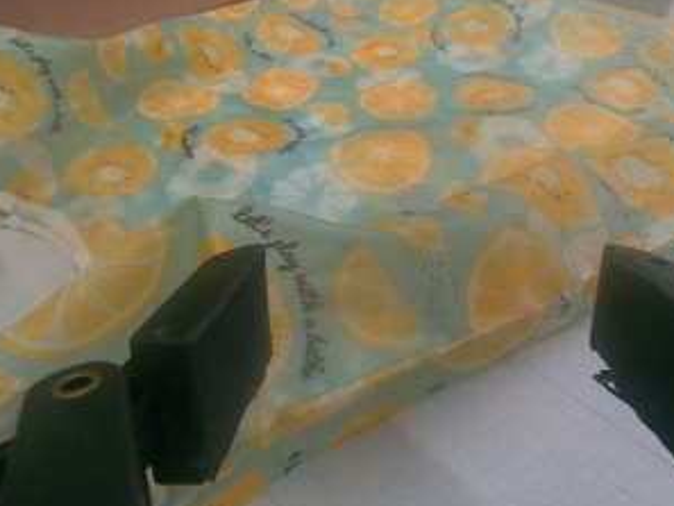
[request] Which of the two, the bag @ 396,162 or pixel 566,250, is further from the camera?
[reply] The bag @ 396,162.
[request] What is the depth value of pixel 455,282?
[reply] Approximately 146 mm.
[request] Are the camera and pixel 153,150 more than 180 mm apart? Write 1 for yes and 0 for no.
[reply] 1
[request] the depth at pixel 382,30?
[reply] Approximately 362 mm.
